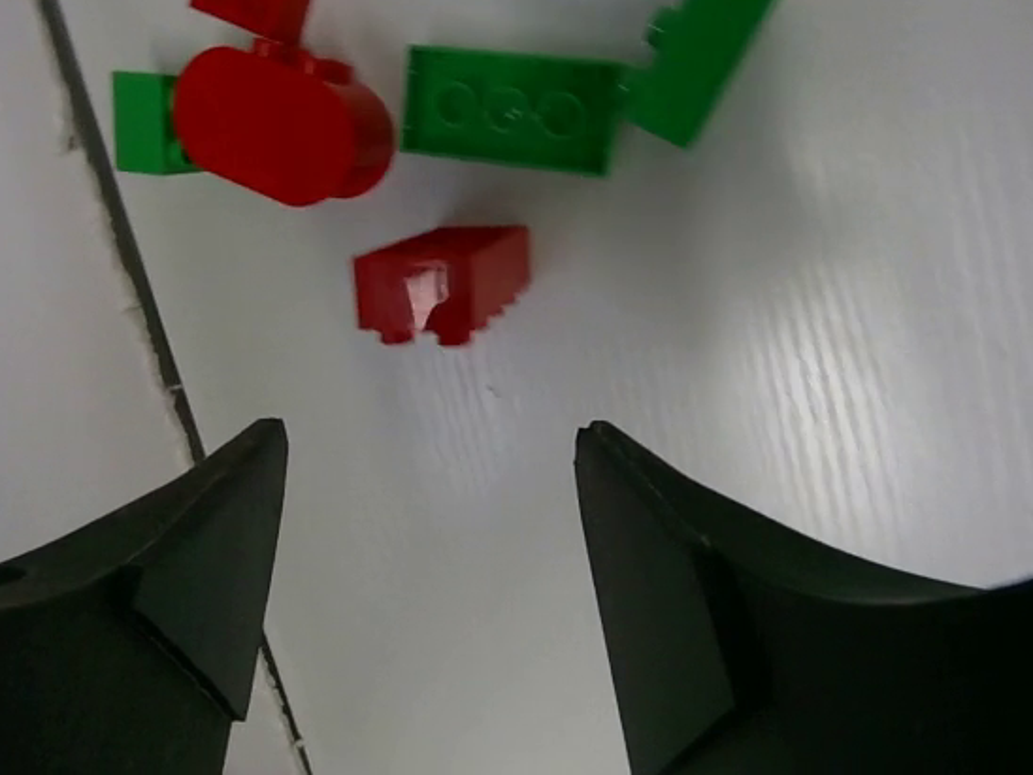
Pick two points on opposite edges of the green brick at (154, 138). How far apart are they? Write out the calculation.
True size ≈ 3.1 cm
Opposite edges: (152, 74), (156, 174)
Size in pixels = √((156 − 152)² + (174 − 74)²) = 100 px
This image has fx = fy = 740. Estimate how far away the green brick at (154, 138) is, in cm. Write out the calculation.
Distance from the camera = focal length × true size ÷ size in pixels = 740 × 3.1 ÷ 100 = 22.9 cm
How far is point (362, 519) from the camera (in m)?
0.282
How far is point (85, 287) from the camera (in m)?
0.292
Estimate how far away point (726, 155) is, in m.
0.210
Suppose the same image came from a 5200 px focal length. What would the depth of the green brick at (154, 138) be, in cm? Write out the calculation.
Distance from the camera = focal length × true size ÷ size in pixels = 5200 × 3.1 ÷ 100 = 161.2 cm
